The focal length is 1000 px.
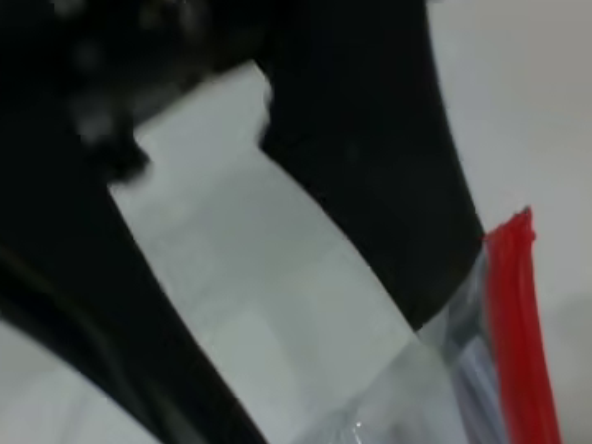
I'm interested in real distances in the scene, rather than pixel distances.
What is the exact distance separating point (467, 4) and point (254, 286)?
155 millimetres

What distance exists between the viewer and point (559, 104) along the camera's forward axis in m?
0.37

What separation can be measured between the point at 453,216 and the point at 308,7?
0.149ft

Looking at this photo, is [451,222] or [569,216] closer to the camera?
[451,222]

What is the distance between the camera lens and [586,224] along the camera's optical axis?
335 mm

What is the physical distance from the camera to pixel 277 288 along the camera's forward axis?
0.37 meters

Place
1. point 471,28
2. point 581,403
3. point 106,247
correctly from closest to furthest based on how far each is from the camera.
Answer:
1. point 106,247
2. point 581,403
3. point 471,28

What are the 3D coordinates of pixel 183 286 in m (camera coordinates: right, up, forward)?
(-0.044, -0.025, 0.389)

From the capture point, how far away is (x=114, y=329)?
138 millimetres

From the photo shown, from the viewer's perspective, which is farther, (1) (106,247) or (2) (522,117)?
(2) (522,117)

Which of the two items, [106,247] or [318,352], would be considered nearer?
[106,247]

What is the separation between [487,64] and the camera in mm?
403

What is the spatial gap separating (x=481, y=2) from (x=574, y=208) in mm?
124

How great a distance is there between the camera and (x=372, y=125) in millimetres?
174

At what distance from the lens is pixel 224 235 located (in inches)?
15.64

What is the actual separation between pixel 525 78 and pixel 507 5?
1.80 inches

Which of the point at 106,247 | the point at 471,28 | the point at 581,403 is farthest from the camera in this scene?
the point at 471,28

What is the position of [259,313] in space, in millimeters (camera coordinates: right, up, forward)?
(-13, -33, 364)

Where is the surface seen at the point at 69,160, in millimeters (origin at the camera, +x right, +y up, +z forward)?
(-33, 9, 145)

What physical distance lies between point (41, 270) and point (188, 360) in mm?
24

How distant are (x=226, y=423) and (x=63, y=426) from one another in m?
0.24

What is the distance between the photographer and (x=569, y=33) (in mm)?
396

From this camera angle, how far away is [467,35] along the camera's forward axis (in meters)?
0.42
